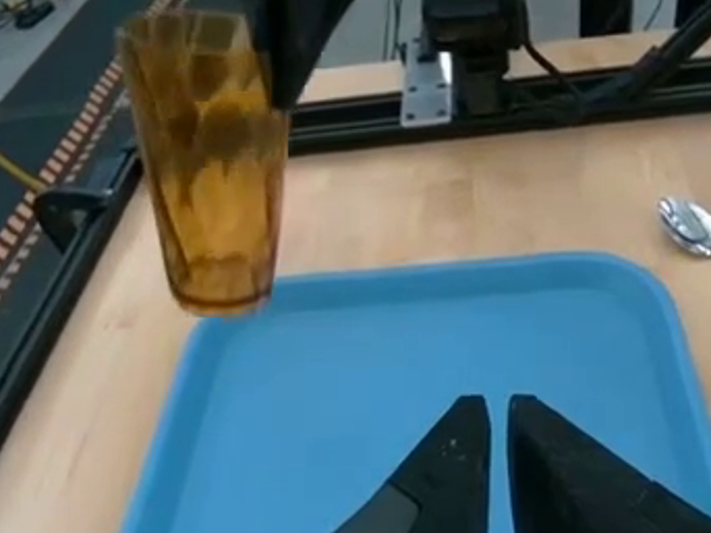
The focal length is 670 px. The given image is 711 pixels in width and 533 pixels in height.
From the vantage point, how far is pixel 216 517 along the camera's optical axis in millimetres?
440

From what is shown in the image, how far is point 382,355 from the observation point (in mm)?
505

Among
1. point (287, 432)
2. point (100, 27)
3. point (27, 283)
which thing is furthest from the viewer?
point (100, 27)

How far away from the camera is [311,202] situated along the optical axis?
2.207ft

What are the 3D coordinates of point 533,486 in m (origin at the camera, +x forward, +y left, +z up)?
(0.085, -0.024, -0.029)

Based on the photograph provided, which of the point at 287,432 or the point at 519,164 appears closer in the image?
the point at 287,432

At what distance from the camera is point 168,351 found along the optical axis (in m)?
0.565

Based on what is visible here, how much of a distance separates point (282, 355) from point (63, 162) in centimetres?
246.6

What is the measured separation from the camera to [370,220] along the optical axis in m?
0.631

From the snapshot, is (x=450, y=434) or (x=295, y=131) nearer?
(x=450, y=434)

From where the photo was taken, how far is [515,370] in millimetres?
465

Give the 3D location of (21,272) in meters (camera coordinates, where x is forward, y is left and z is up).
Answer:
(2.189, 1.007, -0.024)

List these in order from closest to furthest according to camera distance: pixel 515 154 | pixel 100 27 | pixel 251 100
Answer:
pixel 251 100 → pixel 515 154 → pixel 100 27

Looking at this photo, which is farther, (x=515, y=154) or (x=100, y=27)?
(x=100, y=27)

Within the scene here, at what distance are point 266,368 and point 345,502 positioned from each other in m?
0.138

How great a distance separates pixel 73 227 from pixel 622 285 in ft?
1.737

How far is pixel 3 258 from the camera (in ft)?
7.464

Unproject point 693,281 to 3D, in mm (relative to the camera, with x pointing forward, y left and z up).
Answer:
(488, -260, -10)

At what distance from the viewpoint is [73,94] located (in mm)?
3164

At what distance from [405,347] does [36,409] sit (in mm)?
295

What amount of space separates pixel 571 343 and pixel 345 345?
0.563ft

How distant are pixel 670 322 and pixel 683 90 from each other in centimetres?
32.6

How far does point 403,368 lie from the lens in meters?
0.492
